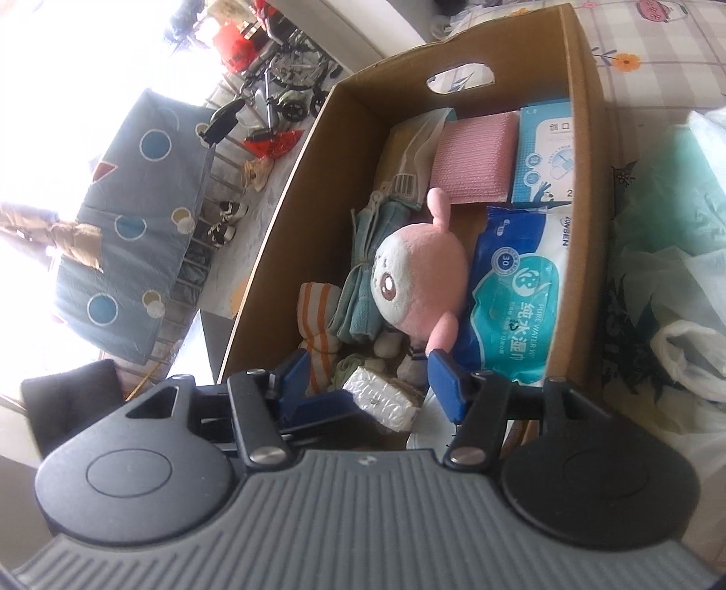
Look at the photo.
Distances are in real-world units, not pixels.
Question: How far is pixel [104, 326] from pixel [645, 149]? No need to be exact.
Answer: 2.7 meters.

Question: Is distance camera to pixel [104, 326] smaller than 0.8 meters? (yes/no)
Answer: No.

Question: Which of these is closer to the viewer: pixel [267, 176] or pixel [548, 89]?
Answer: Pixel [548, 89].

